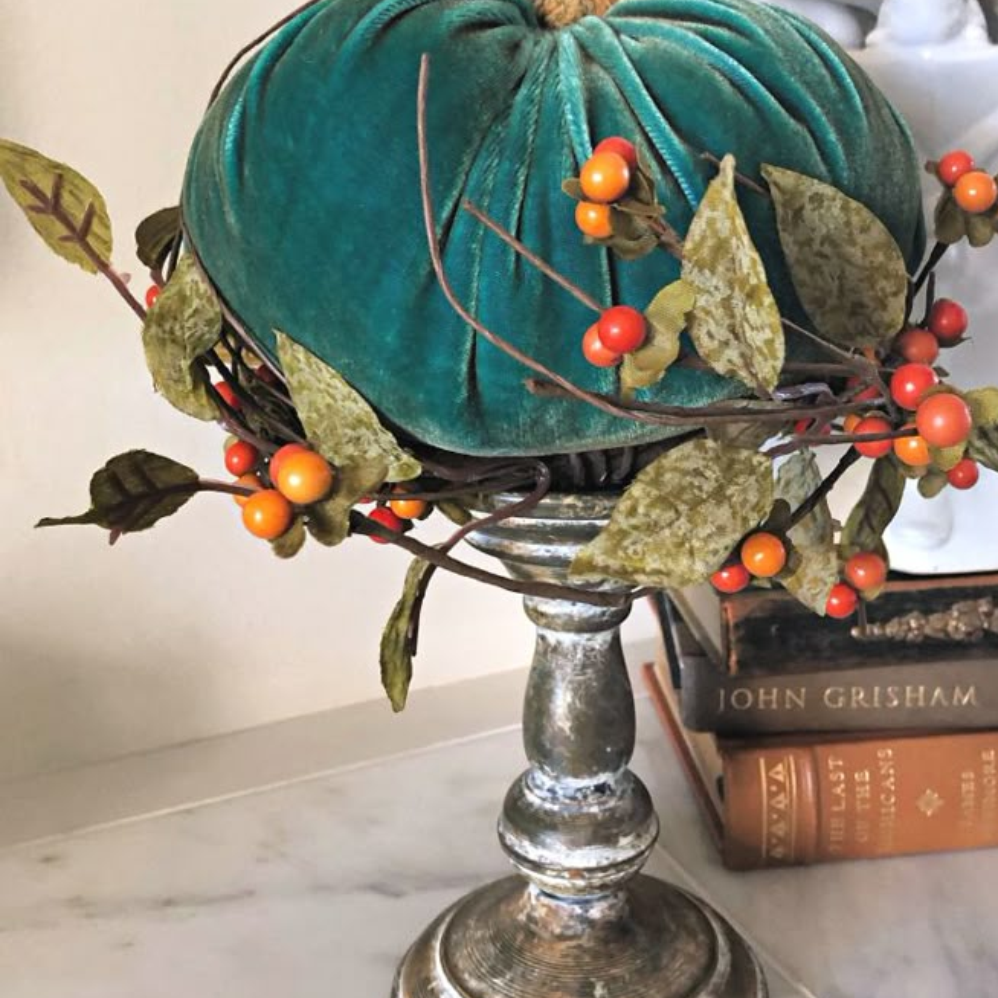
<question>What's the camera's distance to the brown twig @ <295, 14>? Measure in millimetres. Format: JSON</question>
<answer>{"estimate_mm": 572}</answer>
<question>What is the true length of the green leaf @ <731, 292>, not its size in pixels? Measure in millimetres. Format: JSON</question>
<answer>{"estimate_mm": 57}</answer>
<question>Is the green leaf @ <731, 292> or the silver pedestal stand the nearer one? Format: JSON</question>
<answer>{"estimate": "green leaf"}</answer>
